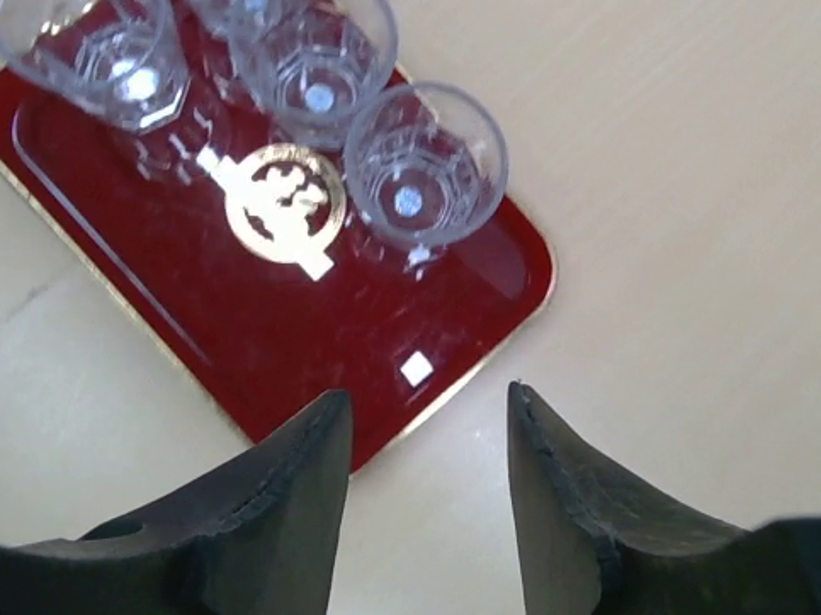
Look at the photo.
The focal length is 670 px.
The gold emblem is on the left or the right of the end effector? left
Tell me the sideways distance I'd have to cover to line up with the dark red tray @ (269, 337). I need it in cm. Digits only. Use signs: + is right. -8.0
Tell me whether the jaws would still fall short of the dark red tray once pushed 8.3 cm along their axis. yes
